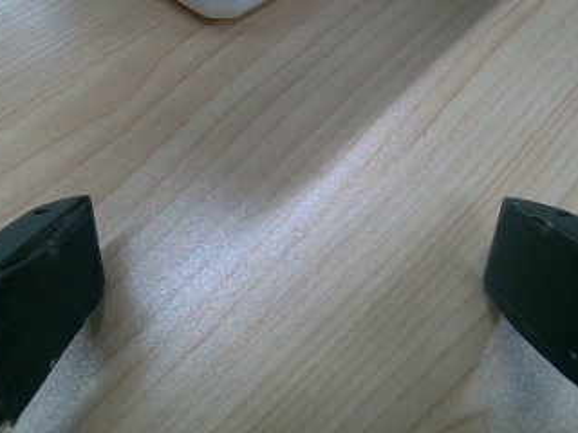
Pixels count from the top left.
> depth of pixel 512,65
Pixel 512,65 sits about 13.0 centimetres away.
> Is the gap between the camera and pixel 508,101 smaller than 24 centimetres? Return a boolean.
True
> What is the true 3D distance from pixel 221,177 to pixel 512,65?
I'd say 10.1 centimetres.
